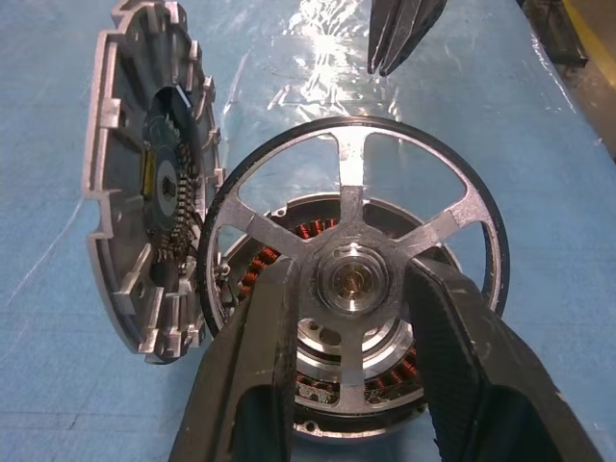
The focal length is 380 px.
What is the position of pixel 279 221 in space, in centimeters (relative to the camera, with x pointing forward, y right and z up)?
(15.7, -1.3, 0.5)

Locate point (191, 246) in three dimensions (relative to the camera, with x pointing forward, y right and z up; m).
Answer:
(0.124, -0.039, -0.004)

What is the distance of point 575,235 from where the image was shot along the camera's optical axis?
19.6 cm

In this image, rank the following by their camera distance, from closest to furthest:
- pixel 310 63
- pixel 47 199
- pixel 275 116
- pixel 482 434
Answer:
pixel 482 434, pixel 47 199, pixel 275 116, pixel 310 63

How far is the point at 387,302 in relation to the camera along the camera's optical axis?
95mm

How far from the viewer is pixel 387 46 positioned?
6.16 inches

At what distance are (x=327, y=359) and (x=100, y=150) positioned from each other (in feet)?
0.300

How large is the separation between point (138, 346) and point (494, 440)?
7.1 cm

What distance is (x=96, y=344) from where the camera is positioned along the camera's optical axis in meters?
0.160

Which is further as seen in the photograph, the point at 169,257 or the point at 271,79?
the point at 271,79

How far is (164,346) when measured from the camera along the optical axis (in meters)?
0.091

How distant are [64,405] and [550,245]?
231 mm

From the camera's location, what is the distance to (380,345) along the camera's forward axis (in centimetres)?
12.9

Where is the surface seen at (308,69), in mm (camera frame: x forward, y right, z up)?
(280, -1, 122)

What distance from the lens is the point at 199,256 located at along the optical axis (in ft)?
0.332

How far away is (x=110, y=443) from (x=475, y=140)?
24.5 centimetres

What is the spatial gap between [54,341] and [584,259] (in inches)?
9.86

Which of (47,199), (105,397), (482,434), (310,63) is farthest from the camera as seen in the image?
(310,63)

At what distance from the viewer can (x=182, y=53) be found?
10.9cm

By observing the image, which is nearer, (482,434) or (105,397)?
(482,434)

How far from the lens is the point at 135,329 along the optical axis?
0.079 meters

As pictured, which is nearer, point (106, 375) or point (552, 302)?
point (106, 375)

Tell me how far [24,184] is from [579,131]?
1.129 ft
